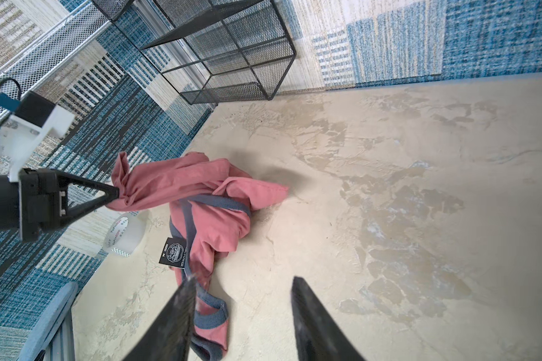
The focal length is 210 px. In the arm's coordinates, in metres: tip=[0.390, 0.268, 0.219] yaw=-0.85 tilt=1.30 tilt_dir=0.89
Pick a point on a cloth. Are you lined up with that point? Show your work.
Cloth: at (212, 193)
Going straight down, the gripper lands at: (346, 349)
Error right in the image ≈ -0.129 m
Error up in the image ≈ 0.190 m
Image right, in the arm's axes = (cos(yaw), sin(yaw)) = (cos(-0.85), sin(-0.85)) = (0.660, -0.751)
Image up, in the arm's axes = (-sin(yaw), cos(yaw)) = (0.751, 0.660)
Move = error right × image right + error up × image up = -0.129 × (0.660, -0.751) + 0.190 × (0.751, 0.660) = (0.058, 0.222) m
Goal = tip + move = (0.390, 0.268) + (0.058, 0.222) = (0.448, 0.490) m
Distance to move = √(0.058² + 0.222²) = 0.229 m
Lined up (within 0.02 m)? 0.229 ≥ 0.02, so no
